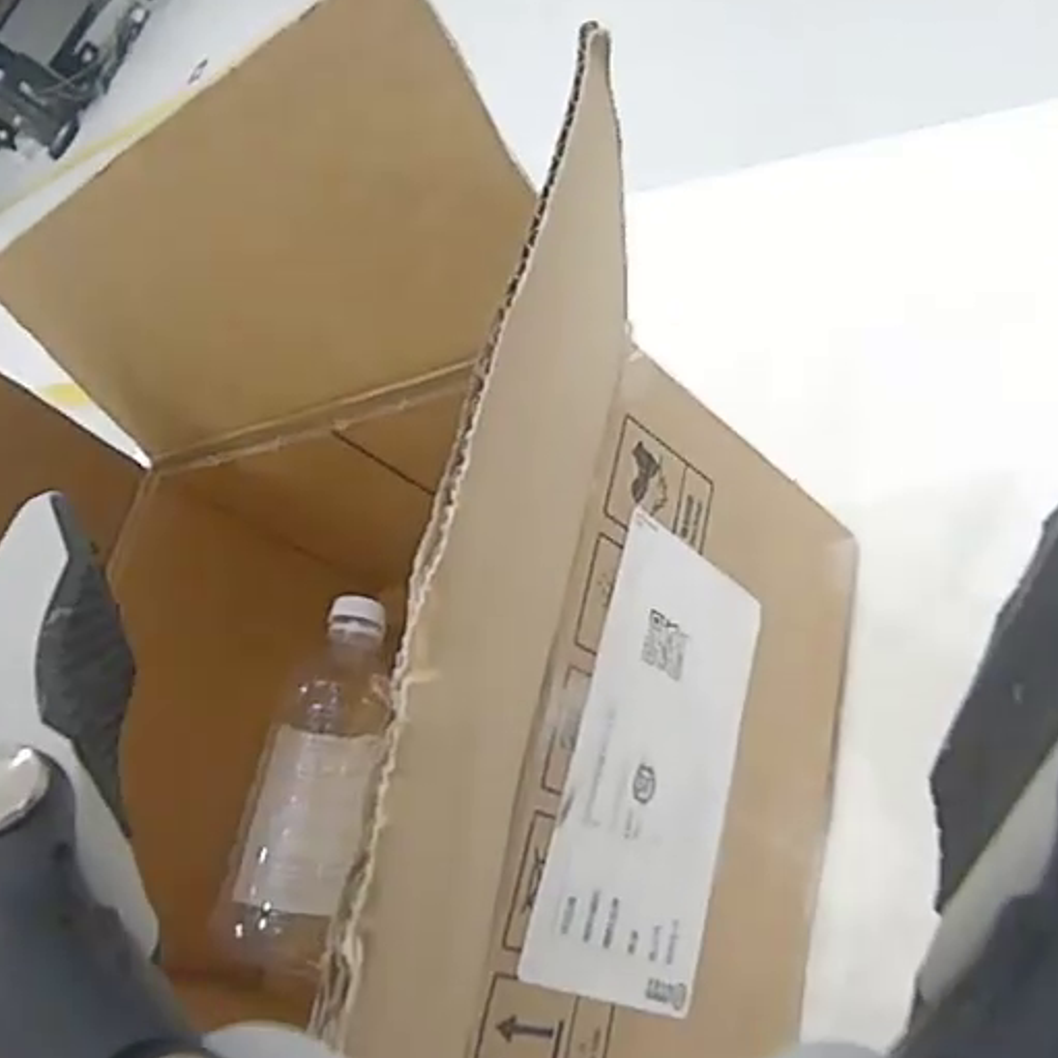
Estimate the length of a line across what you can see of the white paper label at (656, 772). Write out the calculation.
Actual size ≈ 12.6 cm
Edges: (600, 998), (709, 562)
Size in the image = √((709 - 600)² + (998 - 562)²) = 449 px
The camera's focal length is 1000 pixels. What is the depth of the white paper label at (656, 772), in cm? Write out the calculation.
Depth = focal length · actual size / size in the image = 1000 · 12.6 / 449 = 28.1 cm
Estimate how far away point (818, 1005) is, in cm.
32.6
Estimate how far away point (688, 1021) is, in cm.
28.3
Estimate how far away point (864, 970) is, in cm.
32.2
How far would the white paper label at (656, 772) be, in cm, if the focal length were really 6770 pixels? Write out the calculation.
Depth = focal length · actual size / size in the image = 6770 · 12.6 / 449 = 190.0 cm
